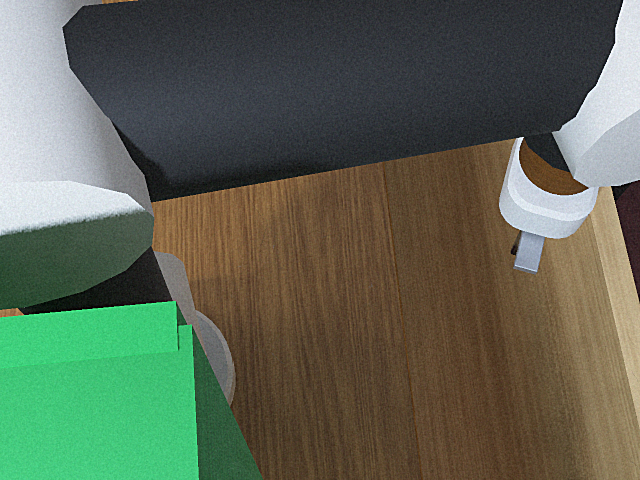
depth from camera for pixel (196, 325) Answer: 54.5 cm
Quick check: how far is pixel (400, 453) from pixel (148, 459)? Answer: 49.2 cm
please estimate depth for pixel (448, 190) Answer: 101.6 cm
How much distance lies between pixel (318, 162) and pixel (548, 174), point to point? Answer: 19.4 cm
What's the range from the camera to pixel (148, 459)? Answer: 17.5 cm
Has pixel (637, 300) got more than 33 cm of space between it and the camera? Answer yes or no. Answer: yes
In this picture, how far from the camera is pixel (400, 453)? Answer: 63.9 cm
